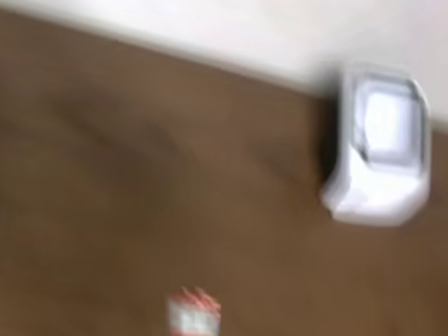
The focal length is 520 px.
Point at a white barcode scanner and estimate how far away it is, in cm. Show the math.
Pixel: (378, 181)
Endpoints: (370, 225), (395, 72)
Size in the image = √((395 - 370)² + (225 - 72)²) = 155 px
Physical size ≈ 15.1 cm
Depth = focal length × physical size / size in the image = 520 × 15.1 / 155 = 50.7 cm
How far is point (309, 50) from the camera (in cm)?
53.3
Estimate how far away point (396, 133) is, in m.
0.49
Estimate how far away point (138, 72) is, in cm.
51.5
